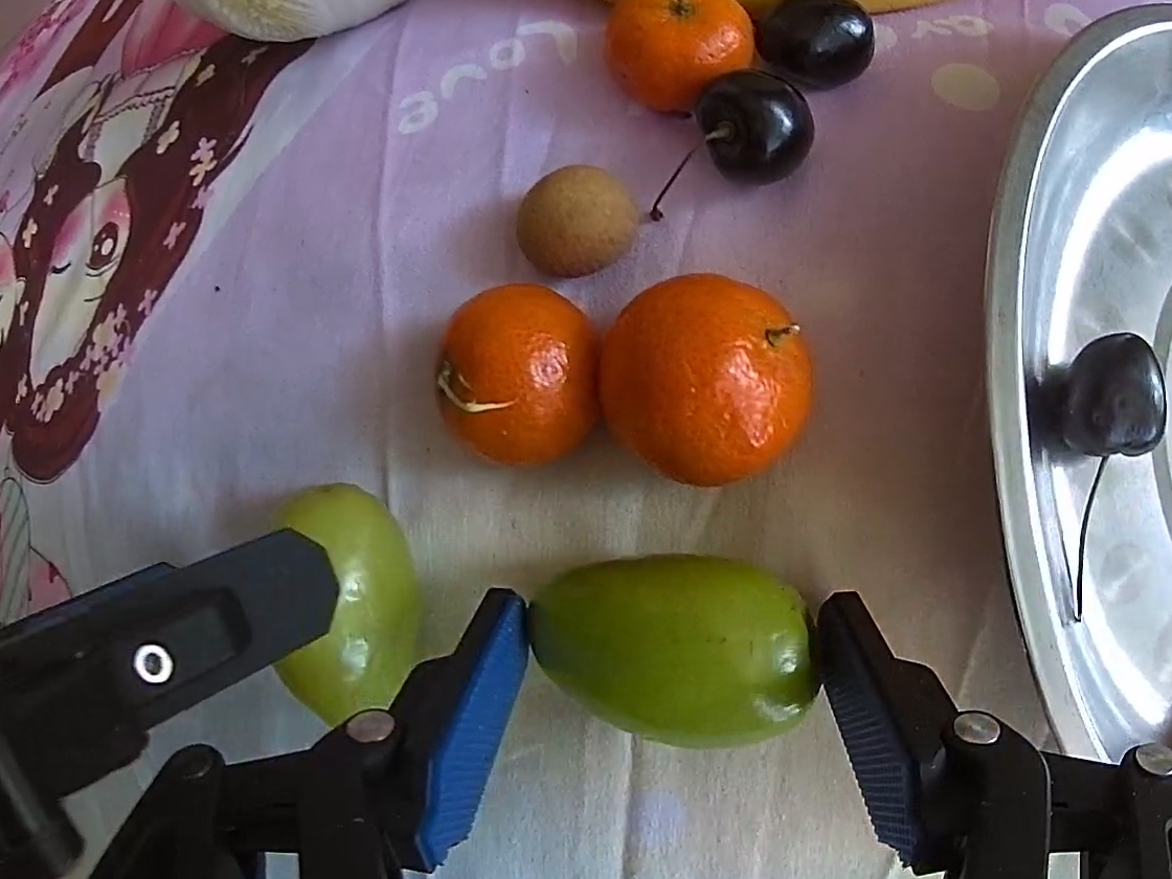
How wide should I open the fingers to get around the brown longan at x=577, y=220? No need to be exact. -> 26 mm or so.
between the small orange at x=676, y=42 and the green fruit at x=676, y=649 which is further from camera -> Probably the small orange.
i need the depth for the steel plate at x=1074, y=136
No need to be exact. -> 113 mm.
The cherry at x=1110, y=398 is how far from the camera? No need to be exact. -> 109 mm from the camera.
